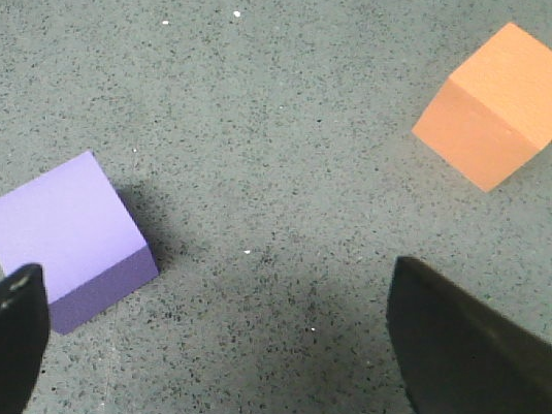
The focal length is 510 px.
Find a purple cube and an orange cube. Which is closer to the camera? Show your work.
Purple cube: at (68, 234), depth ~ 24.0 cm
Orange cube: at (490, 121), depth ~ 27.8 cm
Comparison: 24.0 < 27.8
Closer to the camera: purple cube
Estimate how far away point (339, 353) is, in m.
0.28
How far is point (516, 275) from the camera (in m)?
0.29
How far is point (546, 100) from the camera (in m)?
0.28
